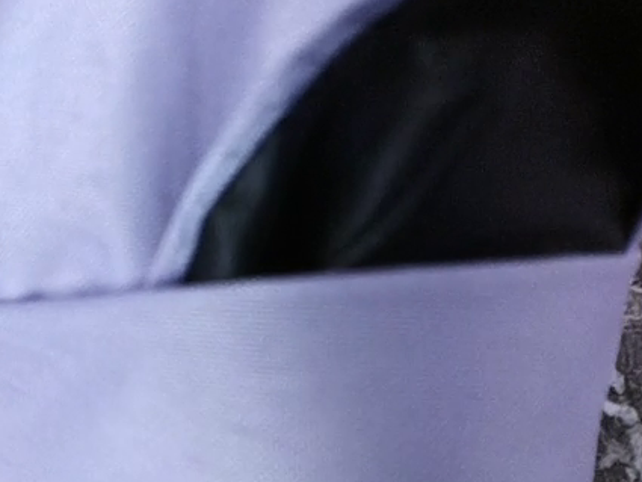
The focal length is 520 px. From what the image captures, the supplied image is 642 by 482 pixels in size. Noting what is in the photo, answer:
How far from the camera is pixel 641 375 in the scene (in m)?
0.097

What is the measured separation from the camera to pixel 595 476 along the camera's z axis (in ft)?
0.310

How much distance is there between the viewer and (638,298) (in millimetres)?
101

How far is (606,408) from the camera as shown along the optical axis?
97 millimetres
